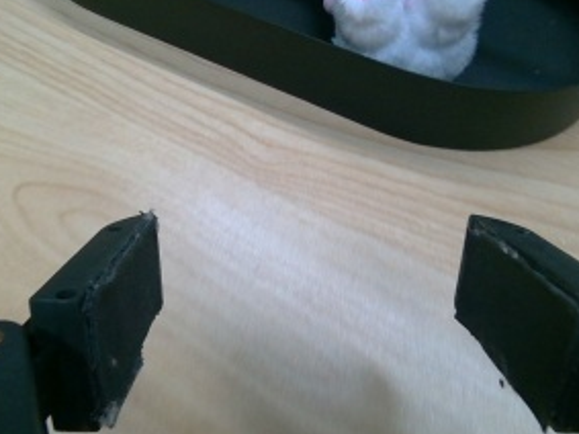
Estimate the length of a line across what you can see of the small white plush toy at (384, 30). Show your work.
Physical span ~ 5.2 cm
Edges: (336, 30), (475, 30)
Span in pixels = 475 - 336 = 139 px
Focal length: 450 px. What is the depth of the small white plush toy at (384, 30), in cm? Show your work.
Depth = focal length * physical span / span in pixels = 450 * 5.2 / 139 = 16.8 cm
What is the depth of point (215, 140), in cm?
17.1
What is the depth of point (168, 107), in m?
0.179
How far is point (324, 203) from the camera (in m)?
0.156
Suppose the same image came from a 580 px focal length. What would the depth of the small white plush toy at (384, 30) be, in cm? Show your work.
Depth = focal length * physical span / span in pixels = 580 * 5.2 / 139 = 21.7 cm
